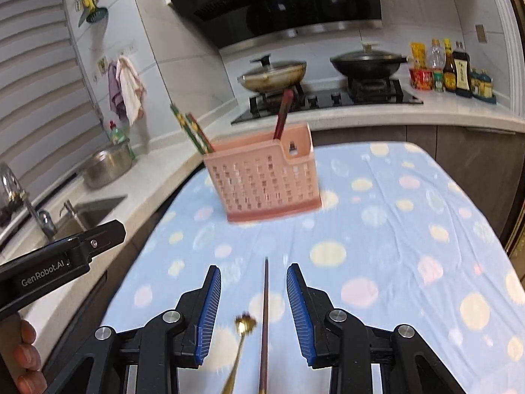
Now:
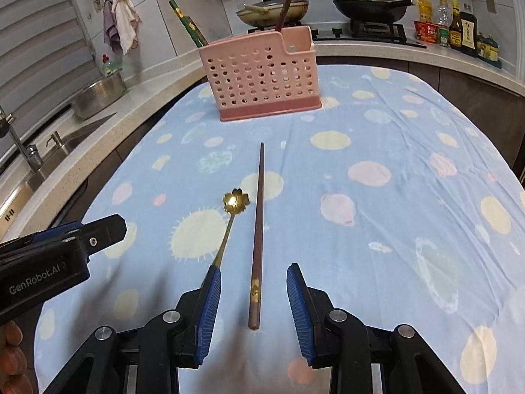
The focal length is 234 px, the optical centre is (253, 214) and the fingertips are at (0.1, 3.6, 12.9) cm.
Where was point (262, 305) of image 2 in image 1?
out of view
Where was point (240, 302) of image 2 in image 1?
out of view
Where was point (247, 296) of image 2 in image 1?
out of view
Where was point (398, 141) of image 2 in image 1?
[390, 248]
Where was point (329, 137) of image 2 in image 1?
[327, 250]
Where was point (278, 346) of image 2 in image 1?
out of view
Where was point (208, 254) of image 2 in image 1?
[225, 367]
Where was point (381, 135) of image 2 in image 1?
[375, 243]
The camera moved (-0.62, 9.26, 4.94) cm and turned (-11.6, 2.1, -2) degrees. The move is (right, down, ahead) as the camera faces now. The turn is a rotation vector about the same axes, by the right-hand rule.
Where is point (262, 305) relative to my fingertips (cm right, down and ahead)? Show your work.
Match in image 1: out of view, so can't triangulate
Depth by eye: about 16.5 cm
Right of the camera: about 0.7 cm
Down from the camera: about 6.8 cm
From the fingertips = (right, down, depth) - fingertips = (0.7, 6.8, 16.5) - (0.1, 3.6, 12.9) = (0.6, 3.2, 3.6) cm
Is that point where the fingertips would close? no
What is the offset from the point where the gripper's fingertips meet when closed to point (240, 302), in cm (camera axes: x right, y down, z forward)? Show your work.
Match in image 1: out of view, so can't triangulate
Depth by eye: about 17.0 cm
Right of the camera: about -1.0 cm
Down from the camera: about 6.8 cm
From the fingertips = (right, down, depth) - fingertips = (-1.0, 6.8, 17.0) - (0.1, 3.6, 12.9) = (-1.1, 3.2, 4.1) cm
Is that point where the fingertips would close? no
